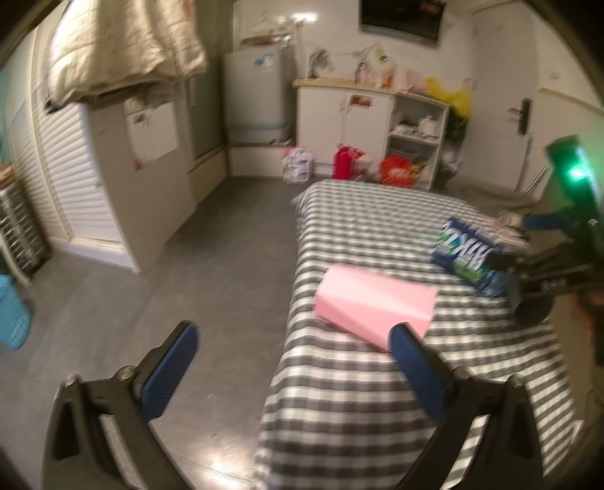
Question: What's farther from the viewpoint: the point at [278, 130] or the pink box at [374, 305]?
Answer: The point at [278, 130].

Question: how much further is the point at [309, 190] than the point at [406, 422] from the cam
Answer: ~312 millimetres.

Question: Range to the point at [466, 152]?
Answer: ~1542 millimetres.

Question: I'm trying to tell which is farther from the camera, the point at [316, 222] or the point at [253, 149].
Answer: The point at [253, 149].

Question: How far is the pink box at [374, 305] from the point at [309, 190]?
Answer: ~329 millimetres.

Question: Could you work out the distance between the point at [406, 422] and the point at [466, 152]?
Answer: ~2348 millimetres.

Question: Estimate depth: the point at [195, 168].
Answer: ~1384 millimetres.

